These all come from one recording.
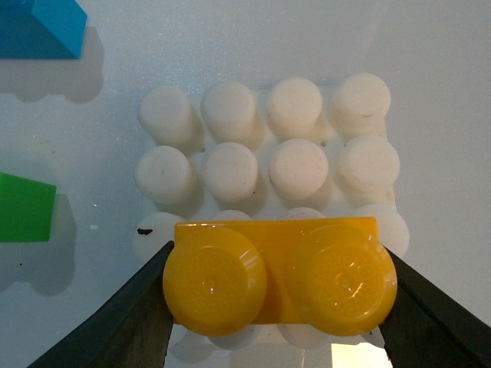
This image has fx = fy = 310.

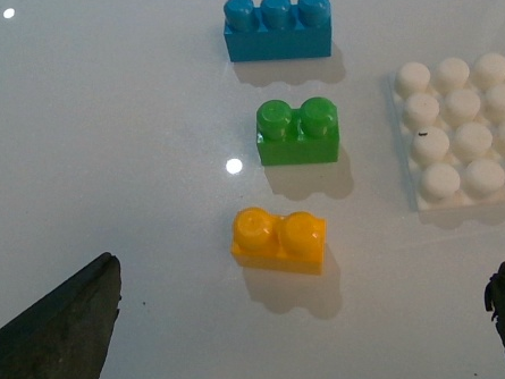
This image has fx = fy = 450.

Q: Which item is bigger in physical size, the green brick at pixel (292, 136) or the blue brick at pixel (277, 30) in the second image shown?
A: The blue brick
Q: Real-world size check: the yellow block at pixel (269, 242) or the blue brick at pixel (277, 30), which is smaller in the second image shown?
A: The yellow block
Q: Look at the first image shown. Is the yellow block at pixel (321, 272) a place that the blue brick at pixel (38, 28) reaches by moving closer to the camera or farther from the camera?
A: Closer
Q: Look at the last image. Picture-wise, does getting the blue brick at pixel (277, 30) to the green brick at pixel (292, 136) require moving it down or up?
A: Down
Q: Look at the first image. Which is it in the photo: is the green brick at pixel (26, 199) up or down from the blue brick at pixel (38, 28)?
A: Down
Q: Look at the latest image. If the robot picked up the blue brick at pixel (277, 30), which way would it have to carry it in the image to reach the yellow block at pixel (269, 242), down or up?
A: Down
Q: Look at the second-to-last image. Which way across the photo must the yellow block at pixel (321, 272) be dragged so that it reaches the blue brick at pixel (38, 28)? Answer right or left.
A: Left
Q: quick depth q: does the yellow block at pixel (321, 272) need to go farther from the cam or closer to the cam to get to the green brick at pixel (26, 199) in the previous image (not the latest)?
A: Farther
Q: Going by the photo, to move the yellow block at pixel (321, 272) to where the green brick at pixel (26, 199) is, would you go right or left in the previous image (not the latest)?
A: Left
